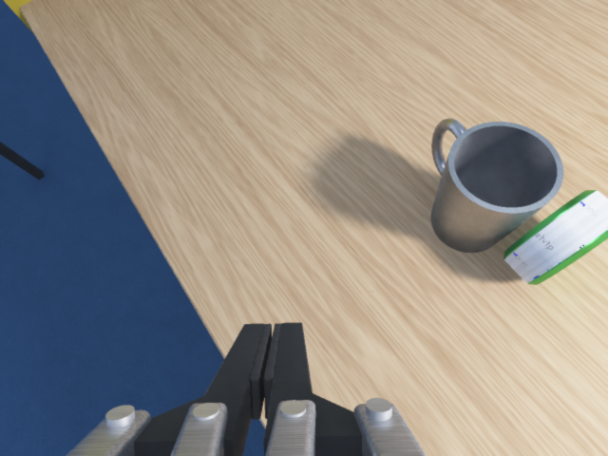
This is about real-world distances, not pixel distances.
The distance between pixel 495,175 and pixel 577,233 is 91mm.
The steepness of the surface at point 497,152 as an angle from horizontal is 87 degrees.
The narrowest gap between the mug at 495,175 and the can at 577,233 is 7mm.
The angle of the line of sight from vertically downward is 24 degrees.
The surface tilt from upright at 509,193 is 4 degrees.
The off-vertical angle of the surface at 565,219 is 71 degrees.
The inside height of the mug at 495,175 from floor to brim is 95mm.
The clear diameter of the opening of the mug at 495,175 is 70mm.
